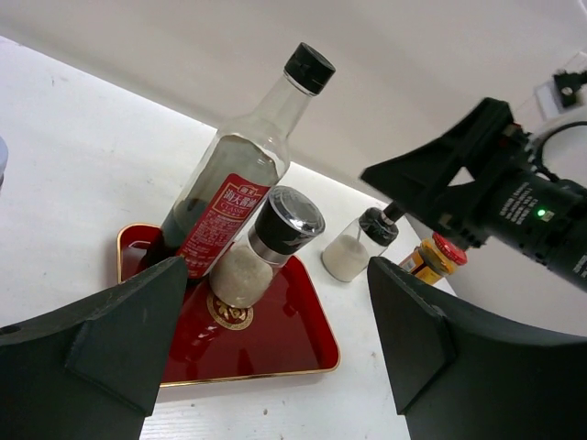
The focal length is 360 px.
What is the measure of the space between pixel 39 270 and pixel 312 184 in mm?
522

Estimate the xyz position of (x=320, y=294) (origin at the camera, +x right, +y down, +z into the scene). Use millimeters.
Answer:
(47, 96, 496)

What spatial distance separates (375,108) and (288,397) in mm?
594

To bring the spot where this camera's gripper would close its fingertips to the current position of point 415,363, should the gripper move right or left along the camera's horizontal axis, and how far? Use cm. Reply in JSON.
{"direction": "right", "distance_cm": 3.9}

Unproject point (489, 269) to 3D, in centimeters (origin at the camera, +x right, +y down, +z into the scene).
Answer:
(45.8, 9.9, 80.3)

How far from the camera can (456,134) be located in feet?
0.93

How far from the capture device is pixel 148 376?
11.0cm

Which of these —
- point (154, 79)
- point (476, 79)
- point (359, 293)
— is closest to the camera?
point (359, 293)

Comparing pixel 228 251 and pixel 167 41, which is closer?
pixel 228 251

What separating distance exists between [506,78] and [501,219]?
2.120 feet

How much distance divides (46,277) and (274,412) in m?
0.23

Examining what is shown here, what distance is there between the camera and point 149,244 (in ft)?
1.19

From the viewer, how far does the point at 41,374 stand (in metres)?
0.06

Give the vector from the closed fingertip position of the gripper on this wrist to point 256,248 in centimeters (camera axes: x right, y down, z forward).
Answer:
(-2.4, 0.6, 18.8)

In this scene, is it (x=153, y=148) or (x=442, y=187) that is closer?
(x=442, y=187)

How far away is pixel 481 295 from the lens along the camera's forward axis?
2.626ft

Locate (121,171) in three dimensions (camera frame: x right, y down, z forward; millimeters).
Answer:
(-199, -64, 429)

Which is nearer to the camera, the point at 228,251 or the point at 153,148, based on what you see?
the point at 228,251

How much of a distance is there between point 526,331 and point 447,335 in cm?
1.5

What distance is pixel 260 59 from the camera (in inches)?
24.13

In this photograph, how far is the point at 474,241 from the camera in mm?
312

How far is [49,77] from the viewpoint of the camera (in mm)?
472

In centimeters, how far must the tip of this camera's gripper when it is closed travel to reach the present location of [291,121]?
15.3

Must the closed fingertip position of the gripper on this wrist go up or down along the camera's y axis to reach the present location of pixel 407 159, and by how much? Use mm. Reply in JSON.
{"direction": "up", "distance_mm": 75}

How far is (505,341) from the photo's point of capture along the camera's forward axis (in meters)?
0.06

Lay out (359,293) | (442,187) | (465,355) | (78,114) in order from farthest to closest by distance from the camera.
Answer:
(359,293) → (78,114) → (442,187) → (465,355)

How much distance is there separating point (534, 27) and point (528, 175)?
1.980ft
